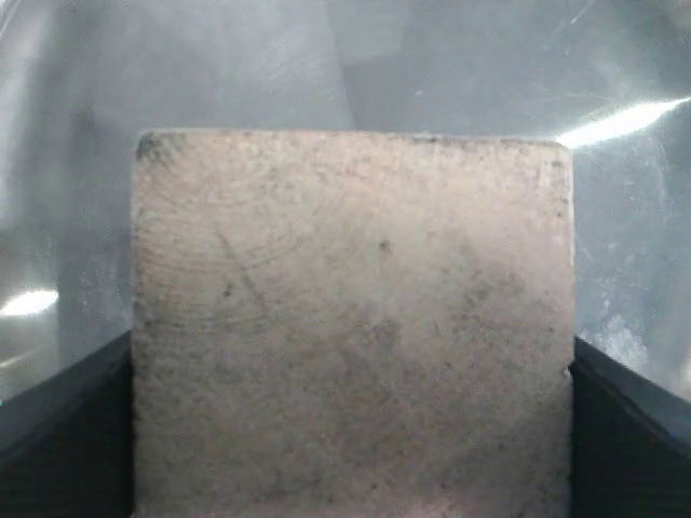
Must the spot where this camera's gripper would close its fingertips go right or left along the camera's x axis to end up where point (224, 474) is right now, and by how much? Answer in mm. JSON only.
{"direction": "left", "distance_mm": 22}

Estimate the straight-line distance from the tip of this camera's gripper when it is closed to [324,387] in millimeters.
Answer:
29

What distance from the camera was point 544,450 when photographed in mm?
94

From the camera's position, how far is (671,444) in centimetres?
7.0

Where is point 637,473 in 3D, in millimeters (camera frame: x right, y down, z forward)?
(42, 34, 78)

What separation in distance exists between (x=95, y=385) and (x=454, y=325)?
6.0cm

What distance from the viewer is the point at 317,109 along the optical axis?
0.606ft

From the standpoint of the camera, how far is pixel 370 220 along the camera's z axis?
94mm

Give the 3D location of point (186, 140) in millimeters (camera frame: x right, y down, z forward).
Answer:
(-27, -17, 91)

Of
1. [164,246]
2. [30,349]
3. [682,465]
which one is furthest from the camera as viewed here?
[30,349]

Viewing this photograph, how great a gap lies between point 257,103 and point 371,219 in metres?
0.11

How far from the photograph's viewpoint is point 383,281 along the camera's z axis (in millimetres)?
94

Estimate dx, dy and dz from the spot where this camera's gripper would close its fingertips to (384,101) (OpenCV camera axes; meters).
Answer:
(0.012, -0.082, 0.067)

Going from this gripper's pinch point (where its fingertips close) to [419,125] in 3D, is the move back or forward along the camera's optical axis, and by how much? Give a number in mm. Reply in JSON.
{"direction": "forward", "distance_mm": 67}

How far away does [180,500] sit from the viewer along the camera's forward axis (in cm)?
9.1

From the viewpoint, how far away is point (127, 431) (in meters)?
0.10

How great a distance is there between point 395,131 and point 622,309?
0.10 m

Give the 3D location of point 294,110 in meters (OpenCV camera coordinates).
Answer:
(-0.018, -0.044, 0.184)

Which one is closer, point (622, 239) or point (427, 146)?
point (427, 146)

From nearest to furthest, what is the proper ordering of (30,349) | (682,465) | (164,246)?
1. (682,465)
2. (164,246)
3. (30,349)

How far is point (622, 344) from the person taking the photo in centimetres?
18.5

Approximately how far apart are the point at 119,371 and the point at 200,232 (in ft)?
0.09

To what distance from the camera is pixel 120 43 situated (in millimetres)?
180

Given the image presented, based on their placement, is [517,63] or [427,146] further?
[517,63]

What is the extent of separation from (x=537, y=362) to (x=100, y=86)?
0.526ft

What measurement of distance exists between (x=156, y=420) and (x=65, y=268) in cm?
10.7

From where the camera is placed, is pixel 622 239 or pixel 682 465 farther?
pixel 622 239
